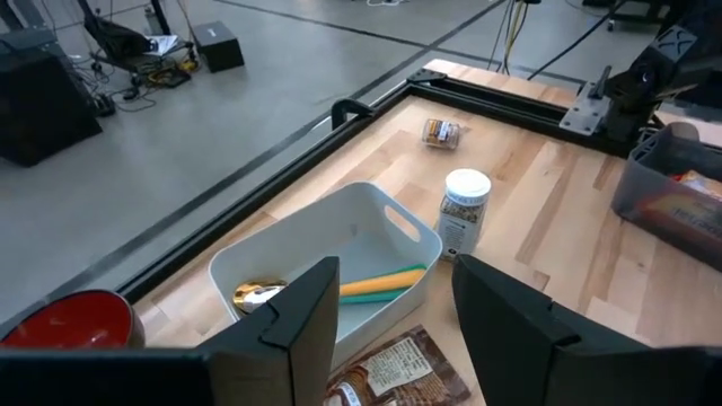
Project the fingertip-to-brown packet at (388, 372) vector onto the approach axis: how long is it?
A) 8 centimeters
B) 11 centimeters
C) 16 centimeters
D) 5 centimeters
C)

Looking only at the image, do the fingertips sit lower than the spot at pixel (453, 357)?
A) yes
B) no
B)

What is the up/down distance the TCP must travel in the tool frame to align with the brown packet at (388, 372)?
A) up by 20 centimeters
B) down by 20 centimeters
B)

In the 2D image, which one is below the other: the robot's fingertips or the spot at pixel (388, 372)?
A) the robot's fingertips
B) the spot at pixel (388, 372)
B)

